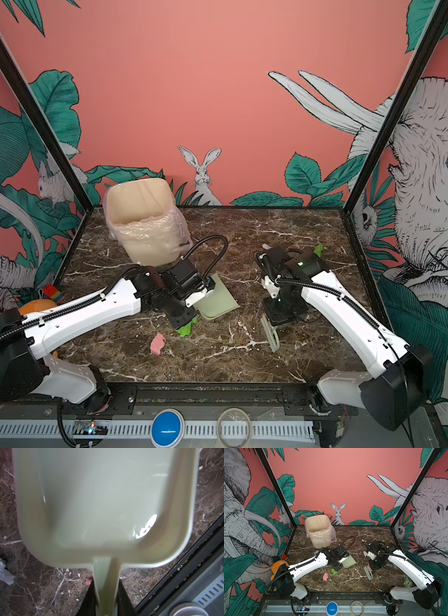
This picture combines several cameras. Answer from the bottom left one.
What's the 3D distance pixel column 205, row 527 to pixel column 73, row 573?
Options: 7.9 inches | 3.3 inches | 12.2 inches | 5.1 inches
12.2 inches
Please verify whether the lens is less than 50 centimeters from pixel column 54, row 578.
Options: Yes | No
Yes
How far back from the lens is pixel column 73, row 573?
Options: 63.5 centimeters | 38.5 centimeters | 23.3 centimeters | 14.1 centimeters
23.3 centimeters
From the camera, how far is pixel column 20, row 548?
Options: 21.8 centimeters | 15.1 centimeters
21.8 centimeters
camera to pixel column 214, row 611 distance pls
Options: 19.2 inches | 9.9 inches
9.9 inches
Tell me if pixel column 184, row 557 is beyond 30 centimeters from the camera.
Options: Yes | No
No
